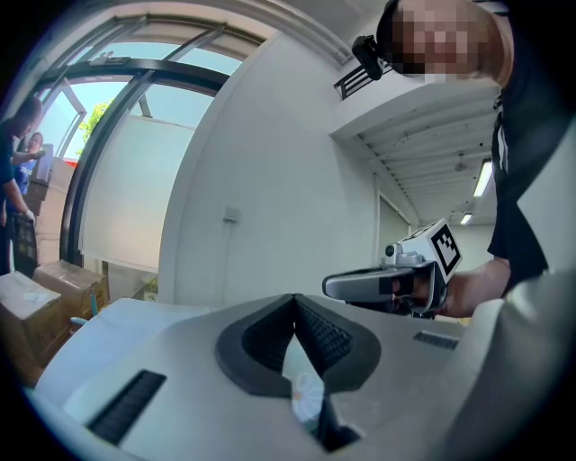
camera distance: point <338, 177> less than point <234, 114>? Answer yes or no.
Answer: No
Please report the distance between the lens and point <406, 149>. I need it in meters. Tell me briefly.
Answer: Point <406, 149> sits about 1.38 m away.
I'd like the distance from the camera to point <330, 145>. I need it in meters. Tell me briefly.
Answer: 1.30 m from the camera.
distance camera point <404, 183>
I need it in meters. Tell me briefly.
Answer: Roughly 2.09 m.
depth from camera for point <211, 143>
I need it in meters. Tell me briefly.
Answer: It's 0.72 m away.
